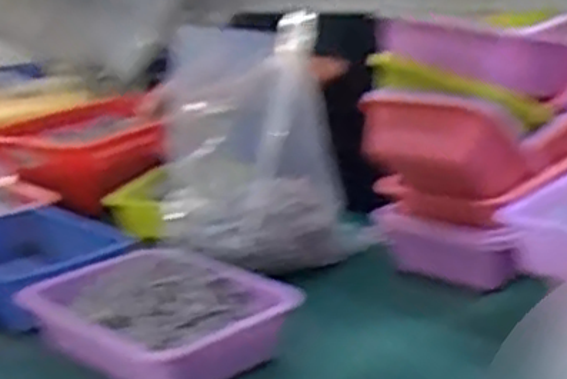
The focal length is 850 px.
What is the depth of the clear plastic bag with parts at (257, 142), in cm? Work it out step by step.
Edges: (283, 17), (283, 273)
True span ≈ 38.1 cm
Span in pixels = 273 - 17 = 256 px
Depth = focal length · true span / span in pixels = 850 · 38.1 / 256 = 126.5 cm
